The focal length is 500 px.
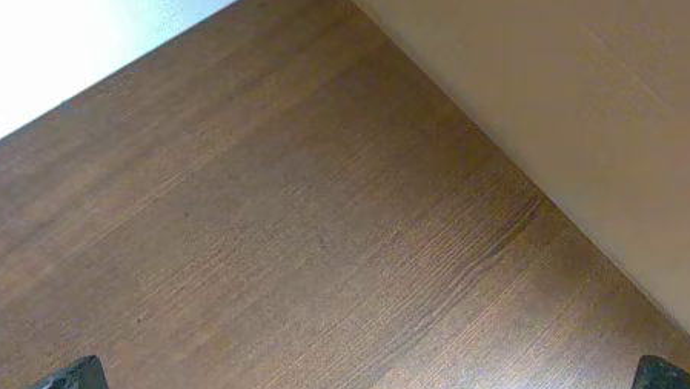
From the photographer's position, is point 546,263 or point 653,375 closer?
point 653,375

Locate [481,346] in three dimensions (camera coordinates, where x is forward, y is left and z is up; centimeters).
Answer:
(47.7, -13.4, -14.8)

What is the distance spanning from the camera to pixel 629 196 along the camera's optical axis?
17.59 inches

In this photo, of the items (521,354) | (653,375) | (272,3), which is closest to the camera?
(653,375)

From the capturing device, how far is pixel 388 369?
0.464 m

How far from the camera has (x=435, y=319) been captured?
1.587 feet

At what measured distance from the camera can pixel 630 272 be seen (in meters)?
0.507

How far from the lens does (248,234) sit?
1.638ft

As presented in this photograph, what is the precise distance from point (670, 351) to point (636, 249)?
0.377 ft

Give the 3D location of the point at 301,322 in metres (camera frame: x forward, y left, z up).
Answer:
(0.474, 0.040, -0.121)

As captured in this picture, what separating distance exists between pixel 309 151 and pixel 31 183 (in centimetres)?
27.2

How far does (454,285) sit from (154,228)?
300 mm

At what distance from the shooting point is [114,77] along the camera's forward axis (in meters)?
0.547

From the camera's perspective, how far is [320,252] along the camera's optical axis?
0.498 m

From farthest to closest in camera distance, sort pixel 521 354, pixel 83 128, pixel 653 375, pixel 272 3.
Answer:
pixel 272 3 → pixel 83 128 → pixel 521 354 → pixel 653 375

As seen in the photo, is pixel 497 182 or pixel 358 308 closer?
pixel 358 308

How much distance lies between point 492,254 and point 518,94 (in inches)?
6.48

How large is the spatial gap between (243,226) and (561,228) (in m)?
0.336

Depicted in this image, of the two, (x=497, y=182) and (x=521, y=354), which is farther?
(x=497, y=182)

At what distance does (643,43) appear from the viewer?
353 mm

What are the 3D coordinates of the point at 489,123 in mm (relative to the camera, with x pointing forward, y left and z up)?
(545, -161, 78)

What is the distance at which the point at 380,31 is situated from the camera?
1.965ft

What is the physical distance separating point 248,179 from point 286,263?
0.320 ft
